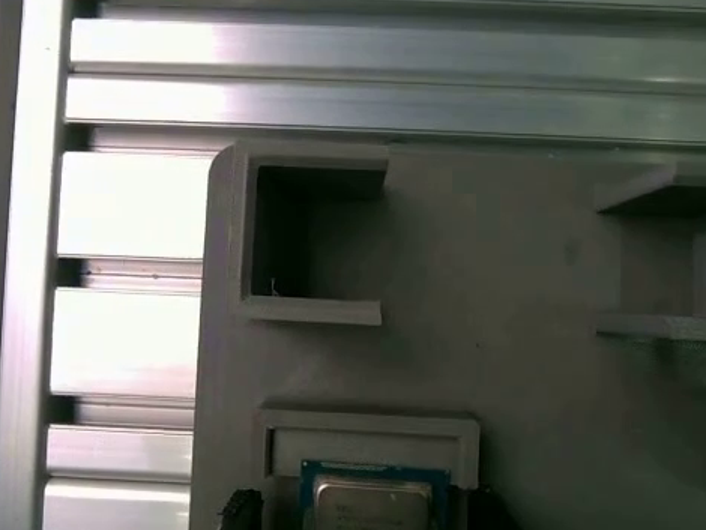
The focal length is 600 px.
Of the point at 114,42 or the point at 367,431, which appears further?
the point at 114,42

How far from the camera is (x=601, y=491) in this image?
6.41 inches

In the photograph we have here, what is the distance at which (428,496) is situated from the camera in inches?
5.85

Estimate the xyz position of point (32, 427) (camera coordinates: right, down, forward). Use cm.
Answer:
(-9.3, 4.7, 16.8)

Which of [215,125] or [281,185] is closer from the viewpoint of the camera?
[281,185]

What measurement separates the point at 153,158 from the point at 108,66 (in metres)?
0.03

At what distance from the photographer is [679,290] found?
0.16m

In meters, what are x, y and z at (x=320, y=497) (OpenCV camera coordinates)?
(-0.008, 0.058, 0.147)

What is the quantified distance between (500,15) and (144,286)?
0.13 meters

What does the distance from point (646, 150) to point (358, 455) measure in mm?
121

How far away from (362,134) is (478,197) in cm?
3.8

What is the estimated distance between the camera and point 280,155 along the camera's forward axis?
0.425 feet

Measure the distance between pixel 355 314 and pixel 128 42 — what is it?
0.373ft

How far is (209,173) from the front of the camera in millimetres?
169

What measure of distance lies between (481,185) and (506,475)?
0.08 meters

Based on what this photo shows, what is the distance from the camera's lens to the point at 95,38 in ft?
0.57

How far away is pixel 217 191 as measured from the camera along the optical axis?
0.552 feet

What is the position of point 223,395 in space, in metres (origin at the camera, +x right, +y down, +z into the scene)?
(-0.036, 0.036, 0.163)

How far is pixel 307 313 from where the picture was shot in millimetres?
125

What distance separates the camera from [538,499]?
16.2cm

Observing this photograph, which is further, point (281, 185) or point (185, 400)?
point (185, 400)
